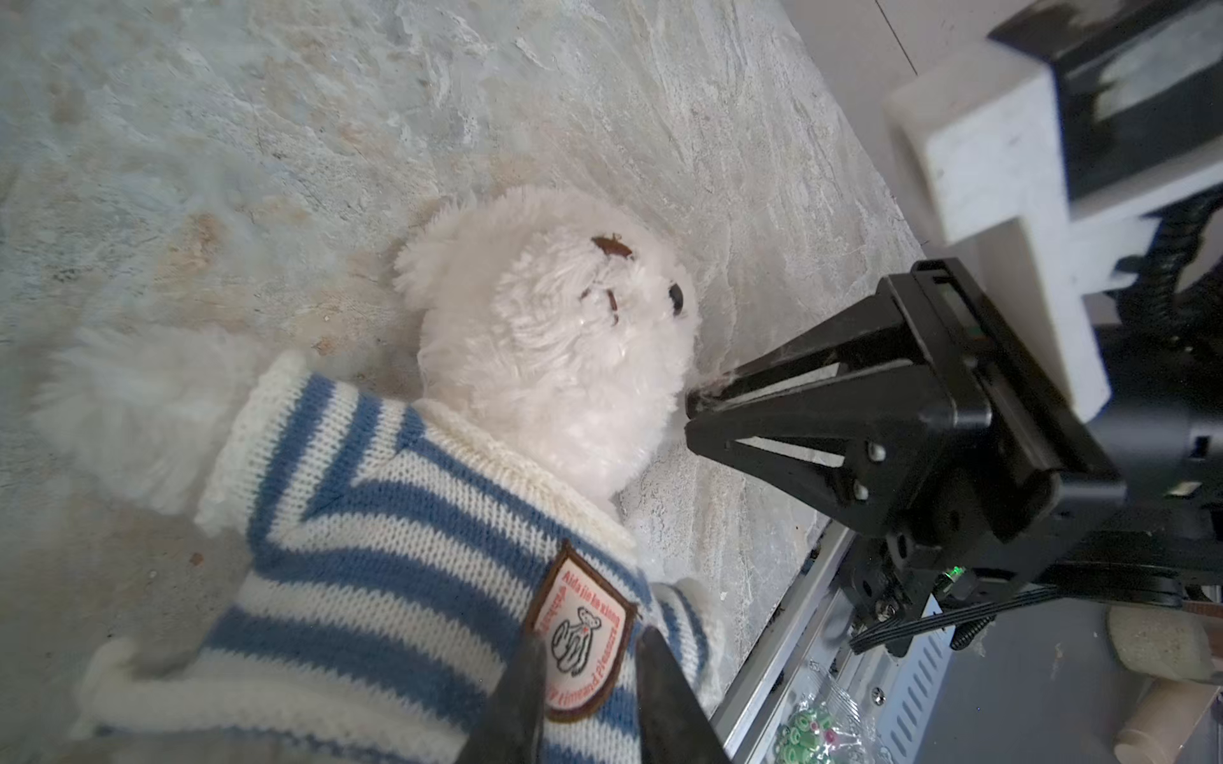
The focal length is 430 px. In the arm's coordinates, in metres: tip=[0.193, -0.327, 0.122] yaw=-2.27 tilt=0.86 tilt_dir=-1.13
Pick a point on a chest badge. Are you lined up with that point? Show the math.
Chest badge: at (578, 635)
Going straight down, the gripper lands at: (555, 638)
Gap right in the picture ≈ 0.006 m
Gap up in the picture ≈ 0.000 m
Picture right, in the arm's axes = (cos(yaw), sin(yaw)) = (cos(-2.27), sin(-2.27)) = (-0.644, -0.765)
Picture up, in the arm's axes = (-sin(yaw), cos(yaw)) = (0.765, -0.644)
Move = gap right * picture right + gap up * picture up = 0.006 * (-0.644, -0.765) + 0.000 * (0.765, -0.644) = (-0.004, -0.005) m
Goal = tip + move = (0.193, -0.327) + (-0.004, -0.005) = (0.189, -0.332) m
Length of the move = sqrt((-0.004)^2 + (-0.005)^2) = 0.006 m
Lined up (within 0.02 m)? 0.006 < 0.02, so yes
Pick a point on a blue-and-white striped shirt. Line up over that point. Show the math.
Blue-and-white striped shirt: at (370, 529)
Going straight down, the gripper lands at: (555, 638)
Gap right in the picture ≈ -0.046 m
Gap up in the picture ≈ 0.027 m
Picture right, in the arm's axes = (cos(yaw), sin(yaw)) = (cos(-2.27), sin(-2.27)) = (-0.644, -0.765)
Picture up, in the arm's axes = (-sin(yaw), cos(yaw)) = (0.765, -0.644)
Move = gap right * picture right + gap up * picture up = -0.046 * (-0.644, -0.765) + 0.027 * (0.765, -0.644) = (0.050, 0.018) m
Goal = tip + move = (0.193, -0.327) + (0.050, 0.018) = (0.243, -0.309) m
Length of the move = sqrt(0.050^2 + 0.018^2) = 0.053 m
Already lined up (within 0.02 m)? 0.053 >= 0.02, so no
